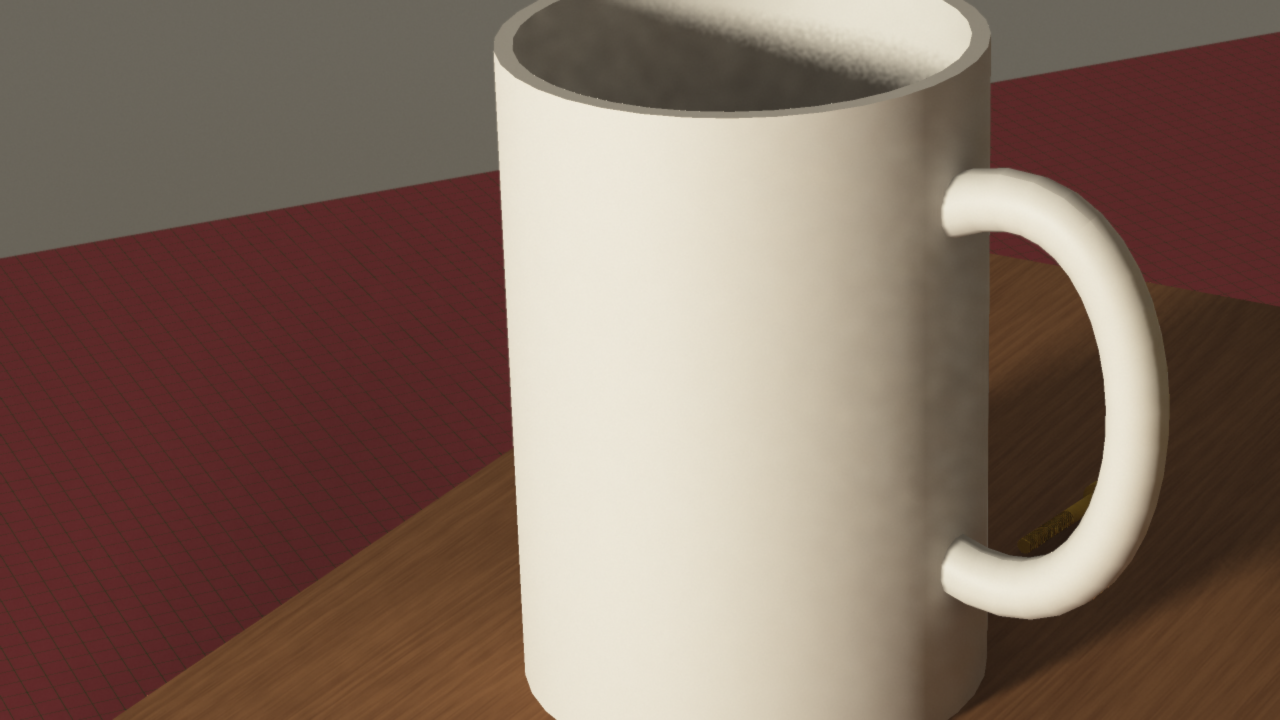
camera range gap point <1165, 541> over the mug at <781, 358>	10.0 cm.
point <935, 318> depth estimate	56.5 cm.
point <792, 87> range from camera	61.6 cm.
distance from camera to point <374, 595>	64.5 cm.
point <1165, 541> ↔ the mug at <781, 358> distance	12.9 cm.
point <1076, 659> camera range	61.4 cm.
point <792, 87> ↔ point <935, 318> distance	6.8 cm.
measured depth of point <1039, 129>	567.4 cm.
